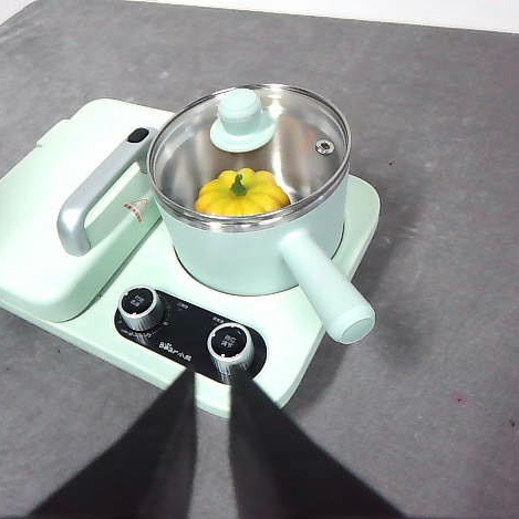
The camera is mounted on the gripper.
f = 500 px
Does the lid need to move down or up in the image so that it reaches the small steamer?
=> down
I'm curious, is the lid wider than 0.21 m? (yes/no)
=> no
